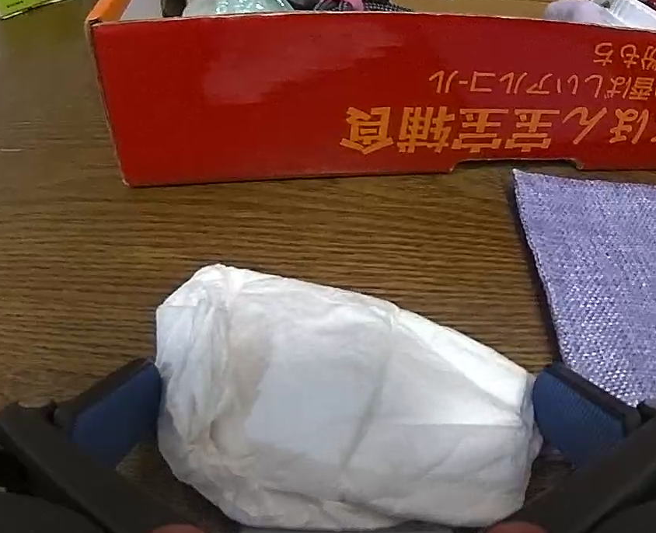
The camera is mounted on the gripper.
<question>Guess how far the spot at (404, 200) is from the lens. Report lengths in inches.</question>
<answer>About 8.6 inches.</answer>
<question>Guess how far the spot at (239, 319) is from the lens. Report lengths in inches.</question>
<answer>About 5.5 inches.</answer>
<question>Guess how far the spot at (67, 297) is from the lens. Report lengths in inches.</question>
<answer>About 7.2 inches.</answer>
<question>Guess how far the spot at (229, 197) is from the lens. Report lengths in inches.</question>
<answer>About 8.6 inches.</answer>
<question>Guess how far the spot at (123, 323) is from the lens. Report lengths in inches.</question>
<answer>About 6.9 inches.</answer>
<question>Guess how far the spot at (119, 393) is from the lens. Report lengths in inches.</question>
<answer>About 4.6 inches.</answer>
